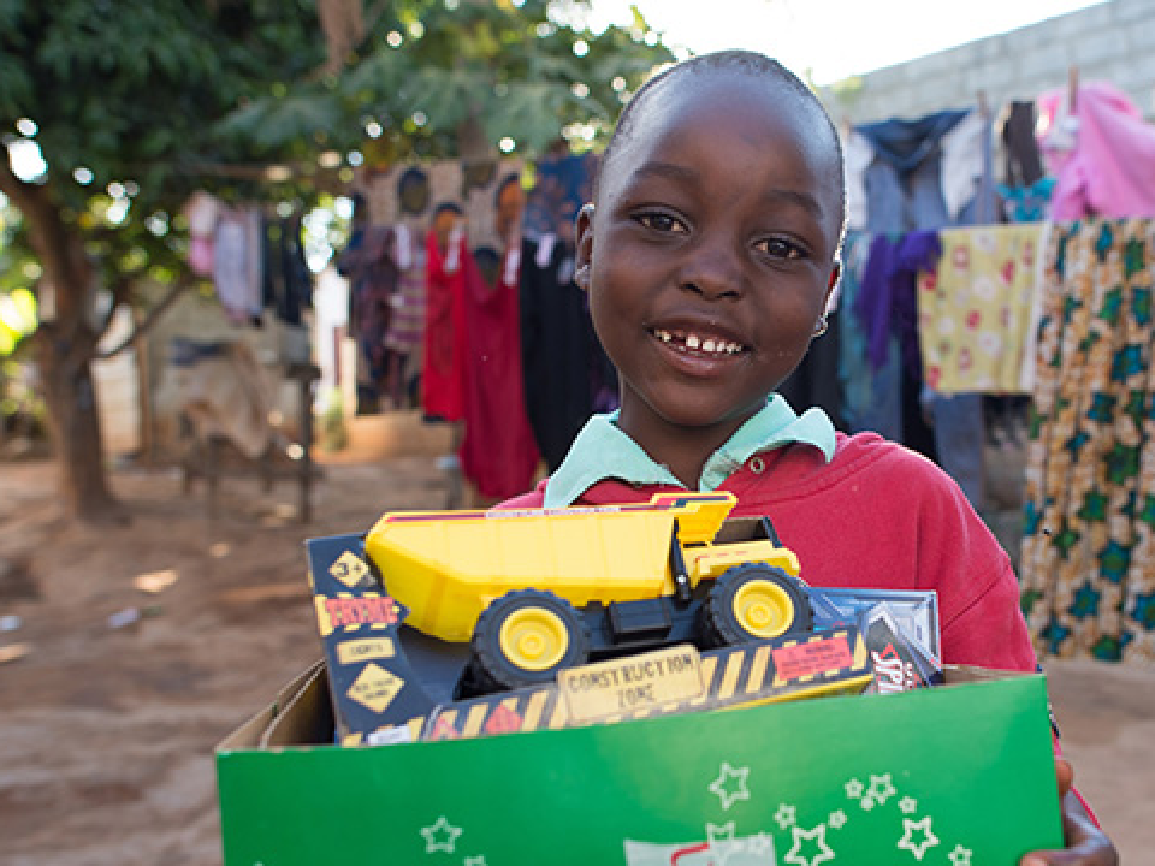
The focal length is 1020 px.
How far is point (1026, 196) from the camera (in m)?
4.586
